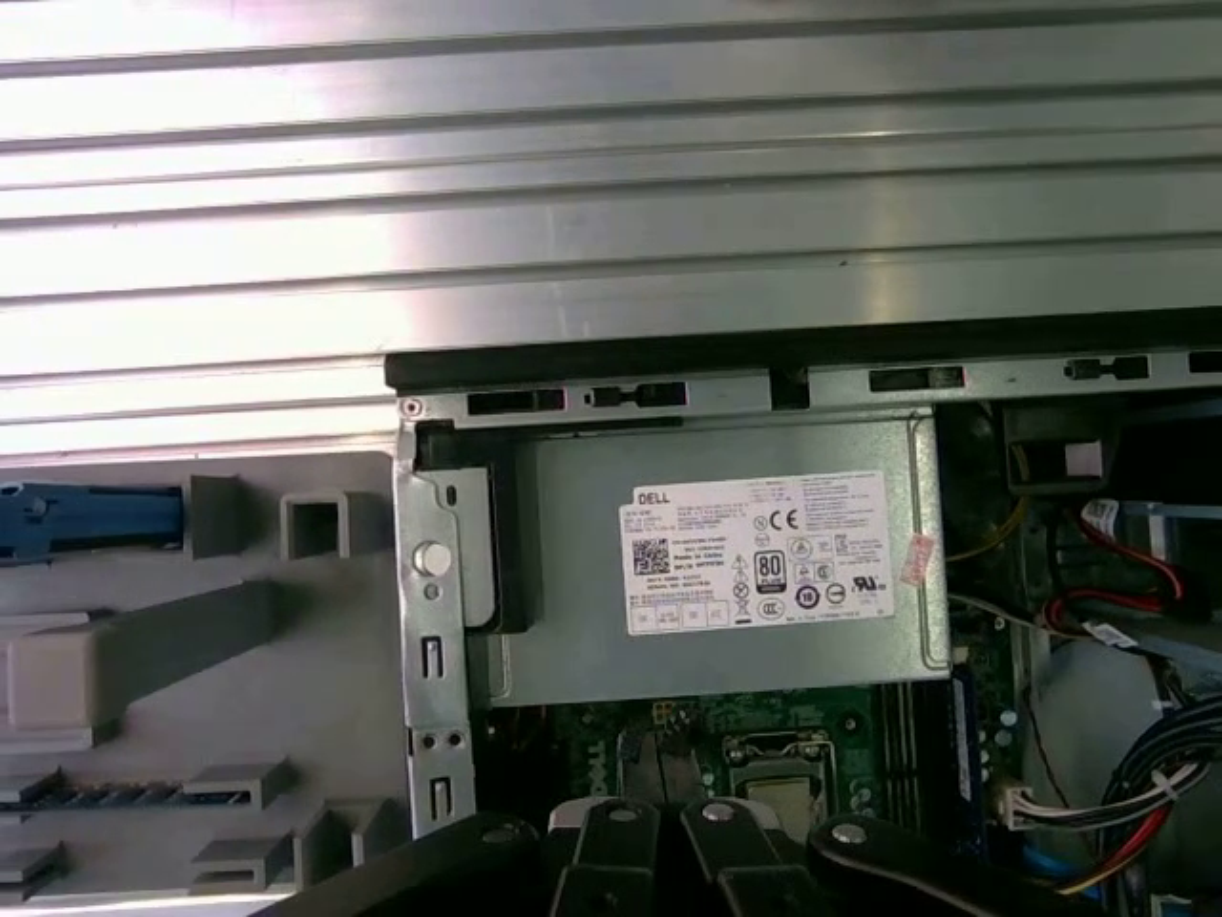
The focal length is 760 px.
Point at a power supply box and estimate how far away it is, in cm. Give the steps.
Location: (728, 566)
Opposite edges: (456, 550), (938, 519)
Size in pixels = sqrt((938 - 456)^2 + (550 - 519)^2) = 483 px
Real size: about 13.7 cm
Distance from the camera = focal length * real size / size in pixels = 760 * 13.7 / 483 = 21.6 cm
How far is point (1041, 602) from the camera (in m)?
0.360
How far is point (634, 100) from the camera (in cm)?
38.2
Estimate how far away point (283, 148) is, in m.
0.380
